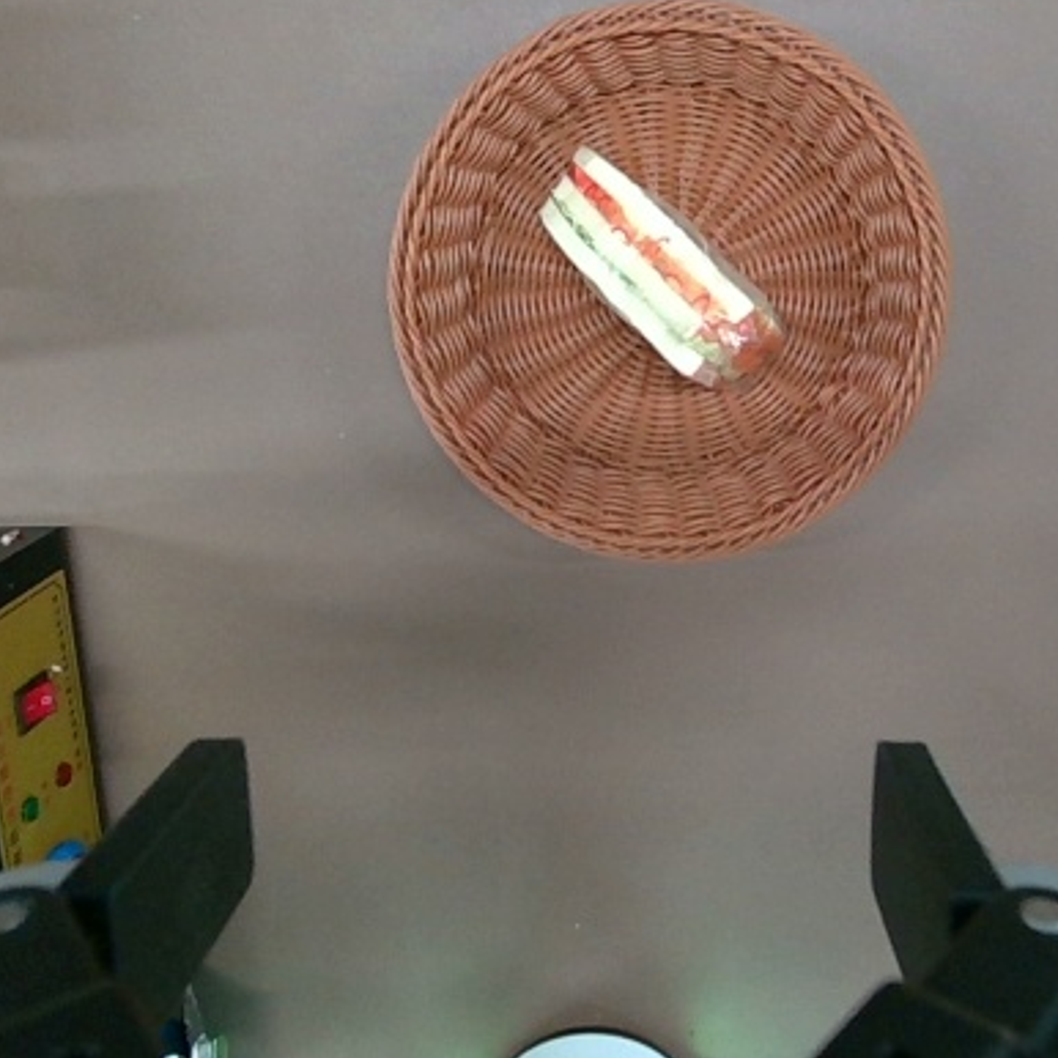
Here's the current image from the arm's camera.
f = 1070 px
**If you wanted to hide one of these under the other, which would go underneath, the sandwich or the round reddish-brown basket located at 478,376?**
The sandwich.

**If the length of the sandwich is found by multiplying the length of the round reddish-brown basket located at 478,376 by some factor, would a factor smaller than 1 be wrong?**
No.

